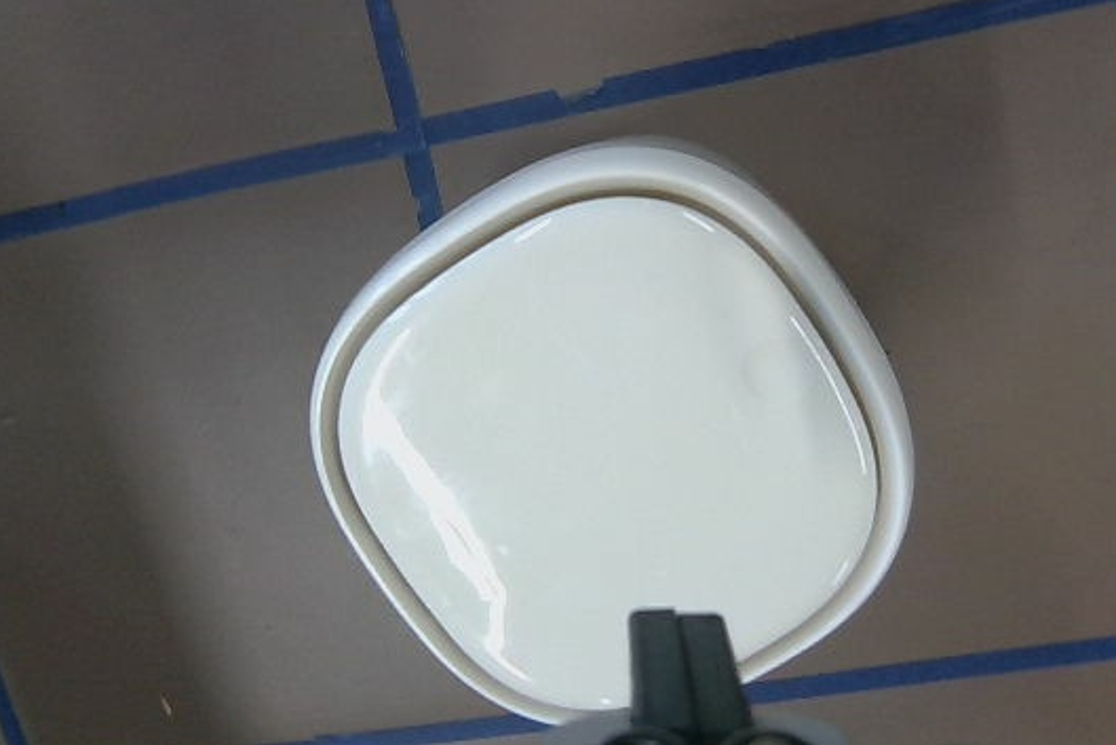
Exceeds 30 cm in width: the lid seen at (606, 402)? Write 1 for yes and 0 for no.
0
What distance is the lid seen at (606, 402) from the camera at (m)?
about 0.218 m
